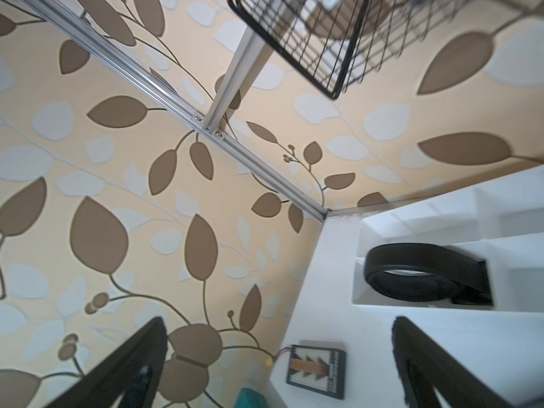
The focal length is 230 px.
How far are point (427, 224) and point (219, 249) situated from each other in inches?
18.16

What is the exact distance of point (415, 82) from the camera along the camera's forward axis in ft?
0.993

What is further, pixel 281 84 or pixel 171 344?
pixel 171 344

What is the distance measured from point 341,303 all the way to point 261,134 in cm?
39.8

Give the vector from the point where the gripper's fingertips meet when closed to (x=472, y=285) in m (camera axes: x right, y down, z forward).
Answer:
(0.258, 0.049, 0.199)

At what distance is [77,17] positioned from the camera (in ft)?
1.552

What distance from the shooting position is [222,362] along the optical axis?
1.827ft

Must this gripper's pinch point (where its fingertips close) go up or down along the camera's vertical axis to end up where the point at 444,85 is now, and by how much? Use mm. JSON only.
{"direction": "up", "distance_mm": 192}

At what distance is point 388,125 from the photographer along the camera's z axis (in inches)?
14.79

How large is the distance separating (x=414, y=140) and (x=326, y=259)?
0.340 m

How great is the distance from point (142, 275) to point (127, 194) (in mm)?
171

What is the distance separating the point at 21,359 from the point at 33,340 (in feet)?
0.093

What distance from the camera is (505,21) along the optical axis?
0.220 meters

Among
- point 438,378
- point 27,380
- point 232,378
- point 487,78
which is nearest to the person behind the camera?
point 438,378

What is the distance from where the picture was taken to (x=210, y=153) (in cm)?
61.5

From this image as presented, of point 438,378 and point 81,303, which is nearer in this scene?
point 438,378

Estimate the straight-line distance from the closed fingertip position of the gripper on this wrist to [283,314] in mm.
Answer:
615

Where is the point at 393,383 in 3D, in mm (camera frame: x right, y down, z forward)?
(181, 249, 341)

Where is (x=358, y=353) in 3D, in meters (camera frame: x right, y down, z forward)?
(0.153, 0.247, 0.406)

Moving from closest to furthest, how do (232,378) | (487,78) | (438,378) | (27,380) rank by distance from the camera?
1. (438,378)
2. (487,78)
3. (27,380)
4. (232,378)

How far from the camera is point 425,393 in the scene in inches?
3.12

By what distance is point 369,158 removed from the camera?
46.0 cm

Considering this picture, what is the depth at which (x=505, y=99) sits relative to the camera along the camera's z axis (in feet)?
0.899

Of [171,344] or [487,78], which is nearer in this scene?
[487,78]

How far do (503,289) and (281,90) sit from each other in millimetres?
409

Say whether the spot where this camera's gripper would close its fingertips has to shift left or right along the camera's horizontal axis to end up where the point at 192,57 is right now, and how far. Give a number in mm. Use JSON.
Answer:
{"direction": "left", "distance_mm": 151}

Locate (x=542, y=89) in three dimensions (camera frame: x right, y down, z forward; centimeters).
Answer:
(30.1, -11.9, 25.0)
